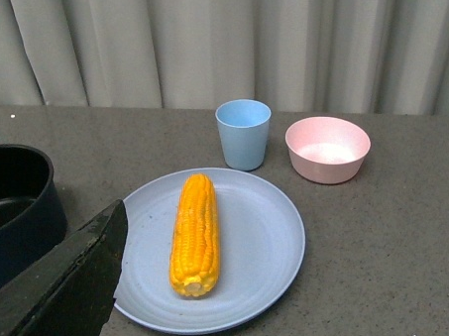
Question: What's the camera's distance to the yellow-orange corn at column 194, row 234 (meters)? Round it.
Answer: About 0.40 meters.

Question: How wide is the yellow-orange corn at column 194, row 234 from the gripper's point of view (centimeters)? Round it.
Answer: Around 5 centimeters across.

